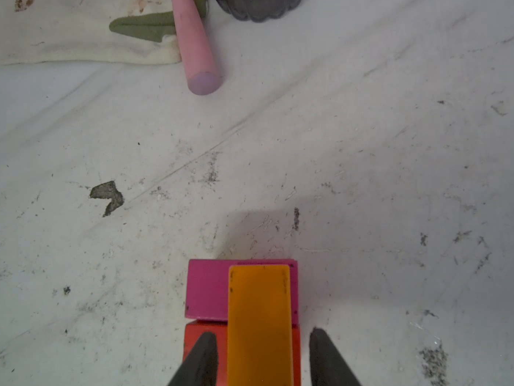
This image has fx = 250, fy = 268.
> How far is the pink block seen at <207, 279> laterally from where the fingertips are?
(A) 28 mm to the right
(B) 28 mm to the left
(B) 28 mm to the left
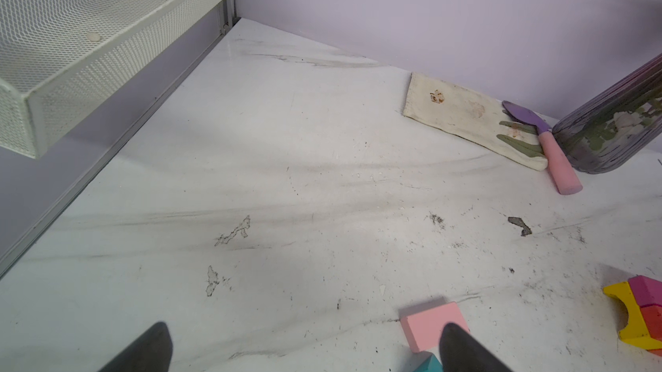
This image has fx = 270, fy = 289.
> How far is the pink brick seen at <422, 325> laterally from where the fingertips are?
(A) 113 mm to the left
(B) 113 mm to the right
(B) 113 mm to the right
